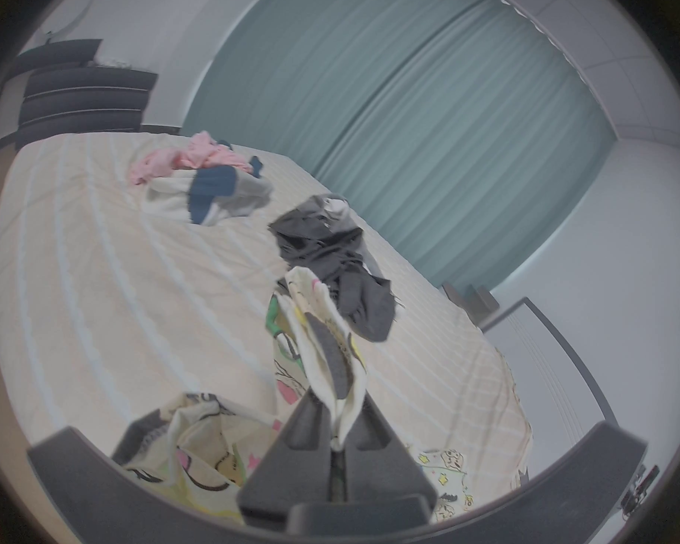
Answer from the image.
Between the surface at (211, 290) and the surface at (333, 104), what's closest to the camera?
The surface at (211, 290).

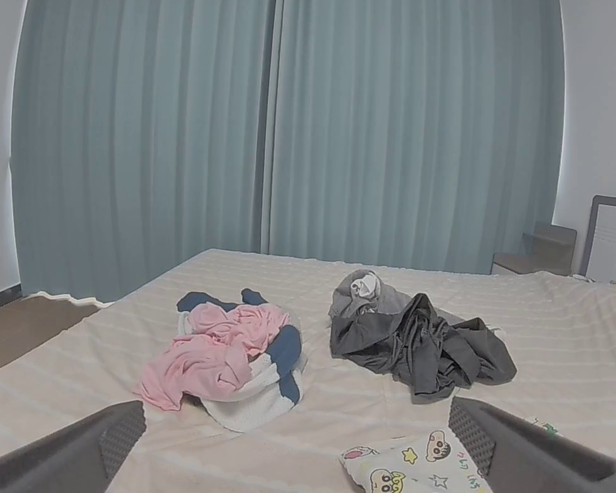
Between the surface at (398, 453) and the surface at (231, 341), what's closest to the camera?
The surface at (398, 453).

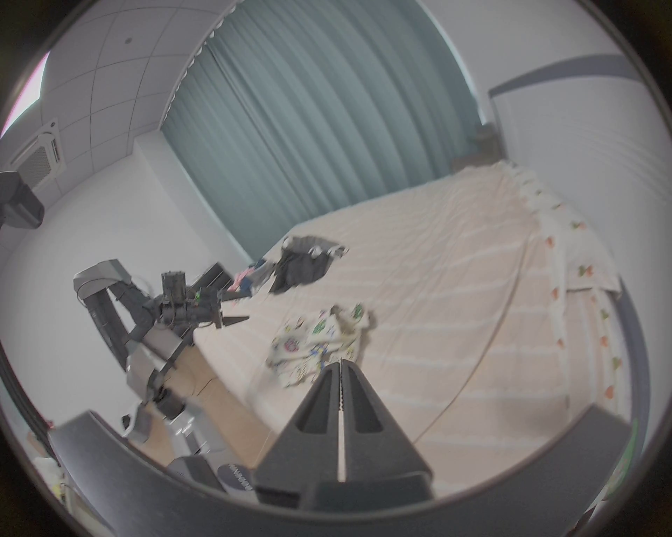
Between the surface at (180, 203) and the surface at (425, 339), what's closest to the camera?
The surface at (425, 339).

